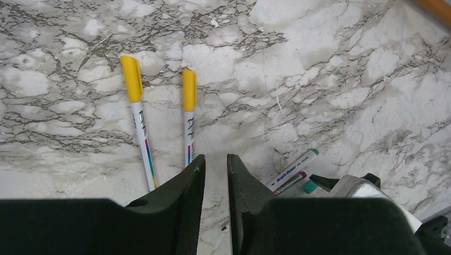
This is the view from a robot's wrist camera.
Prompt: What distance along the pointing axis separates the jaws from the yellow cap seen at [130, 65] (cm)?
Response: about 9.6 centimeters

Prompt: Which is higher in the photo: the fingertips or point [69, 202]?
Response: the fingertips

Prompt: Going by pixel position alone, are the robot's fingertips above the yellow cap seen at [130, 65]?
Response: no

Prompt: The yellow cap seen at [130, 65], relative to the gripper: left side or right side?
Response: left

